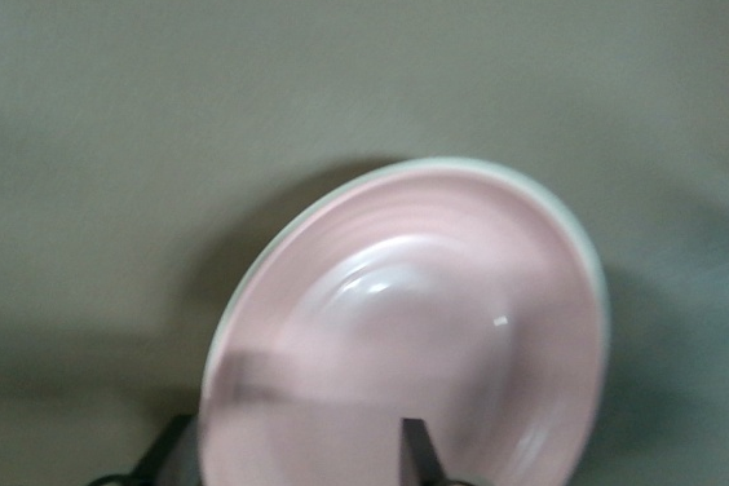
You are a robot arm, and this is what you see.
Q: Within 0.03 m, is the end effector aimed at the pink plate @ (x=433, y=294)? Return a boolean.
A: False
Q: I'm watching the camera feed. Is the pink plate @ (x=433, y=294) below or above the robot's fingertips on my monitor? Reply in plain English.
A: The pink plate @ (x=433, y=294) appears above the robot's fingertips in the 2D image.
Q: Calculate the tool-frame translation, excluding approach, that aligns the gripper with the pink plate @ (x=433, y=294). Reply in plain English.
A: The sideways and vertical offset from the gripper's axis to the pink plate @ (x=433, y=294) is 0.055 m to the right and 0.046 m up.
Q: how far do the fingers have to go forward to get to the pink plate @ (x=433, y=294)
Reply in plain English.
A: The approach-axis offset between the TCP and the pink plate @ (x=433, y=294) is 0.055 m.
